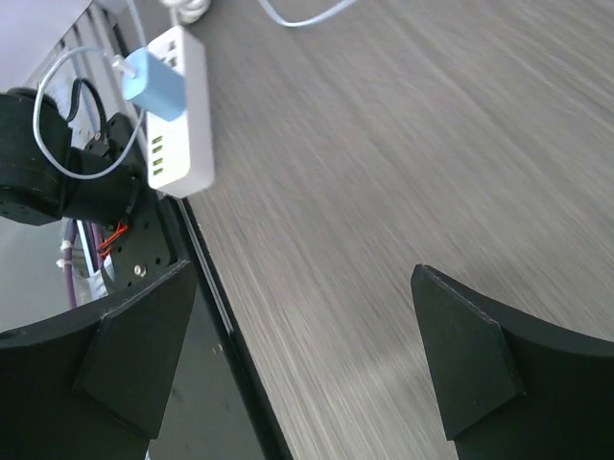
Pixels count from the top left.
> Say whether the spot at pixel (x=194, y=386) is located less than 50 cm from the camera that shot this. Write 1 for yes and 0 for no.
1
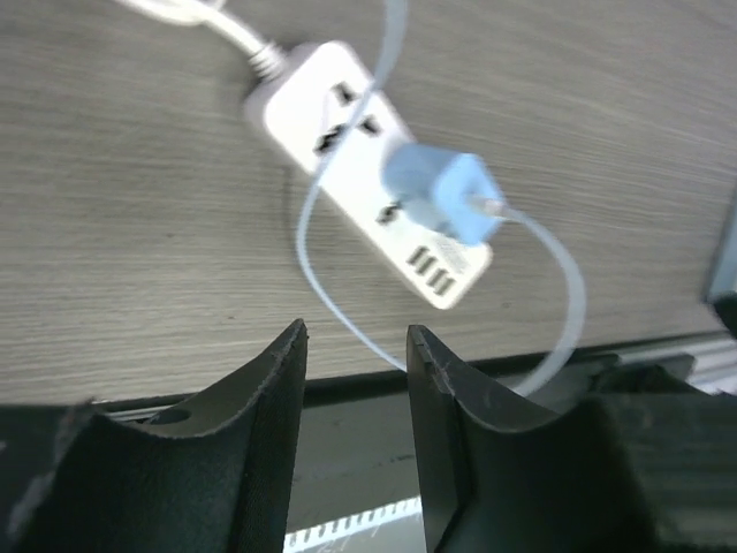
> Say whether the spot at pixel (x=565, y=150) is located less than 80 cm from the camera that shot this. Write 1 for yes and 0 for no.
1
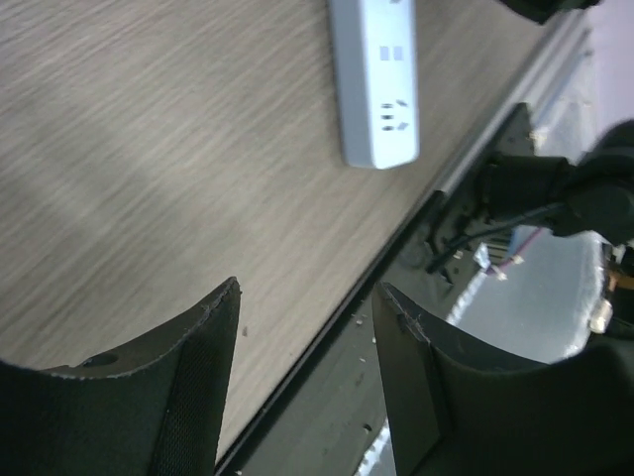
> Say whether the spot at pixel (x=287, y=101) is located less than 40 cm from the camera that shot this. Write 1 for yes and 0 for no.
1
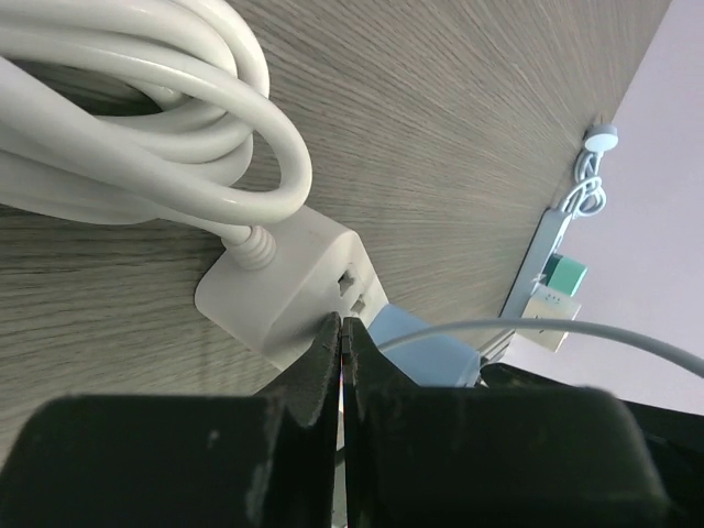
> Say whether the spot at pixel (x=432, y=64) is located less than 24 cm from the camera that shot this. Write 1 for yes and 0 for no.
1
